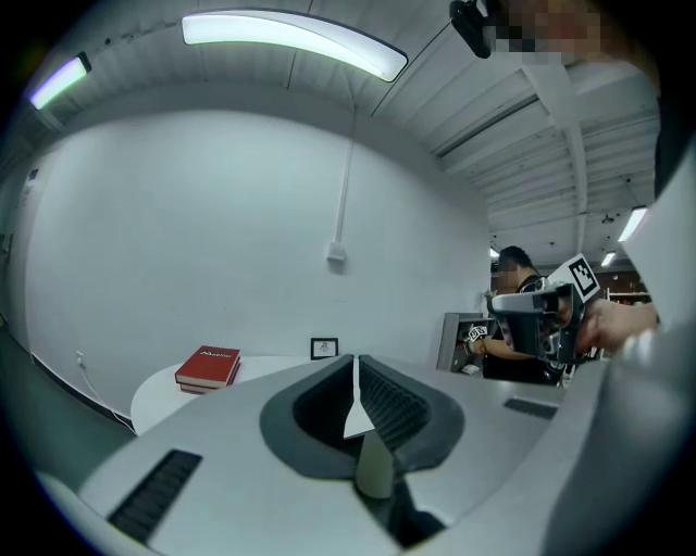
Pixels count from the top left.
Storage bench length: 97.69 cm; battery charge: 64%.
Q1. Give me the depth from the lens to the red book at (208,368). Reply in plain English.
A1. Relative to the camera, the red book at (208,368) sits at a depth of 40.5 cm.

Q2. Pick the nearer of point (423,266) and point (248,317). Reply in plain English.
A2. Between point (423,266) and point (248,317), the lens is nearest to point (248,317).

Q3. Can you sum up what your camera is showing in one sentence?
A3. A wide-angle wrist view shows gripper jaws in front of a white table against a plain white wall, with people and another handheld device off to the right.

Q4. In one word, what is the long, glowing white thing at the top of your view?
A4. Light

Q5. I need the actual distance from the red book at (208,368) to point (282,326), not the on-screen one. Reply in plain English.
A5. Point (282,326) lies at a distance from the red book at (208,368) of about 40.4 cm.

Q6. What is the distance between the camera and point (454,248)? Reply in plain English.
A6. The estimated depth of point (454,248) from the camera is 136.0 cm.

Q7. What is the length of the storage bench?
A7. 97.69 cm

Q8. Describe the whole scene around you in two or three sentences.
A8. I'm in an indoor room with a plain white wall, a pale ribbed ceiling and bright strip lights, seen through a fisheye lens. Dark gripper jaws fill the lower middle of the view, and beyond them a white table holds red-covered reading material and a small black-framed picture. On the right, a hand holds a device with a black-and-white square marker, and a dark-haired person in a dark top stands further back.

